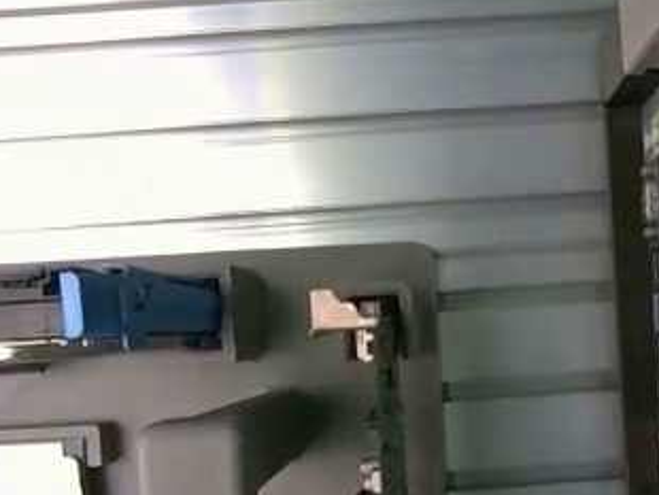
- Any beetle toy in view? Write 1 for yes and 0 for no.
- 0
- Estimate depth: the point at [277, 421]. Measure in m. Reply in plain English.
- Relative to the camera, the point at [277, 421] sits at a depth of 0.312m.
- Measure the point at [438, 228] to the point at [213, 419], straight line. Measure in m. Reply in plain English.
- The distance separating the point at [438, 228] and the point at [213, 419] is roughly 0.167m.
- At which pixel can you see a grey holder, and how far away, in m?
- [205, 455], 0.224m
